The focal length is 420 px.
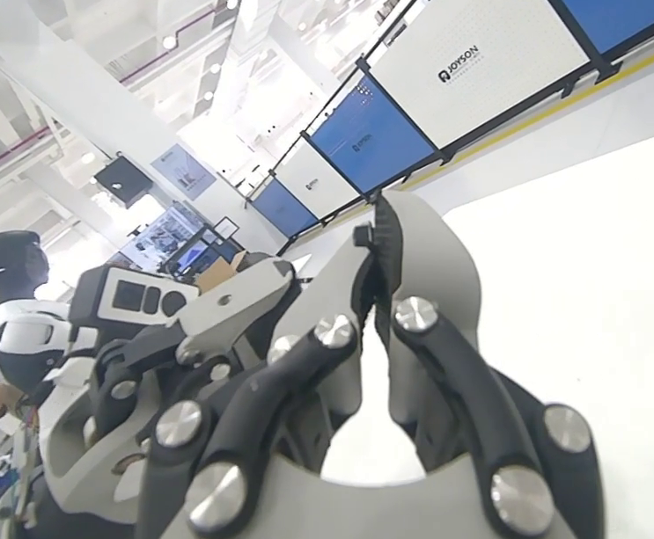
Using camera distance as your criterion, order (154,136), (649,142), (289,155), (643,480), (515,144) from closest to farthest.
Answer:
(643,480)
(649,142)
(515,144)
(289,155)
(154,136)

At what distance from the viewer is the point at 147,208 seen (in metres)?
5.63

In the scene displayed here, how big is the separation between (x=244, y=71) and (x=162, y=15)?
159.5 cm

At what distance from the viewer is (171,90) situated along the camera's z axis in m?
7.11

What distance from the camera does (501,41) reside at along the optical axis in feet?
7.01

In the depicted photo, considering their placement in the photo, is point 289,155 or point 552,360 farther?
point 289,155

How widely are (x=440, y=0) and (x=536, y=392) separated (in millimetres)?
2615

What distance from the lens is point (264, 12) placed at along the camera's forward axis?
6.96 metres

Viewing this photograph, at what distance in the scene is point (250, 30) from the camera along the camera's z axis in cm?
699.4

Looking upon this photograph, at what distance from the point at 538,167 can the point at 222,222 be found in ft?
12.27

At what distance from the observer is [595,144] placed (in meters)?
1.59

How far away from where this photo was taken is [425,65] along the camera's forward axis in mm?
2576

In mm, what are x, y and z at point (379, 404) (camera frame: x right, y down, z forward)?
(68, 151, 464)

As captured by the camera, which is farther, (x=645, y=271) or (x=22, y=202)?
(x=22, y=202)

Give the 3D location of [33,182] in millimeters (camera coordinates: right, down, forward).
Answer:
(-4829, -1525, 7257)

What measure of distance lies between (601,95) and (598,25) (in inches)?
15.17

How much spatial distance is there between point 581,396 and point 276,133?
741.2 centimetres

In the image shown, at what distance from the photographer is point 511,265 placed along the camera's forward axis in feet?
1.44

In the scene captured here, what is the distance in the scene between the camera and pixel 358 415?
19.22 inches

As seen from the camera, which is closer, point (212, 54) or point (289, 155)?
point (289, 155)

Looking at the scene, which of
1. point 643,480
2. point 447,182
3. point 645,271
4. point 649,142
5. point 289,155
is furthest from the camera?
point 289,155

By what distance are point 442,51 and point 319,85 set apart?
5.09 metres

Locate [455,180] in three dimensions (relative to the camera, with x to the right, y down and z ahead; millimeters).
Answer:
(924, -625, 2604)
